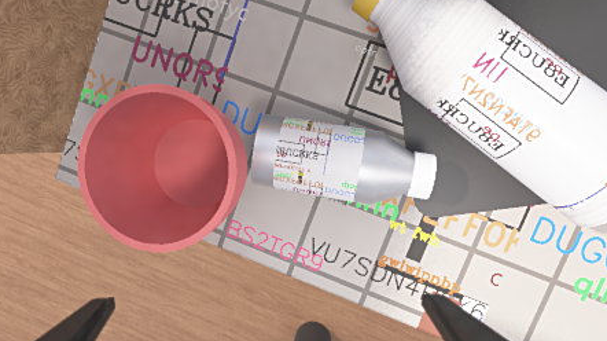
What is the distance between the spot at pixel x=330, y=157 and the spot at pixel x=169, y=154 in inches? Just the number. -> 5.1
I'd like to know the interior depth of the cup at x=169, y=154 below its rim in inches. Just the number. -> 3.0
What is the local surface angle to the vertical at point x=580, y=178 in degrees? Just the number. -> 58
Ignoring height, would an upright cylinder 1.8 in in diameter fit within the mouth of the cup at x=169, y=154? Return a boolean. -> True
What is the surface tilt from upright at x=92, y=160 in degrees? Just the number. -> 2
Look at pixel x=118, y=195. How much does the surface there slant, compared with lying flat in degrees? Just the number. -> 84
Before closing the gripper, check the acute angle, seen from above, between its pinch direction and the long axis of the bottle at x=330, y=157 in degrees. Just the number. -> 10
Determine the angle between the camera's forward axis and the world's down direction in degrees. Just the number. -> 6
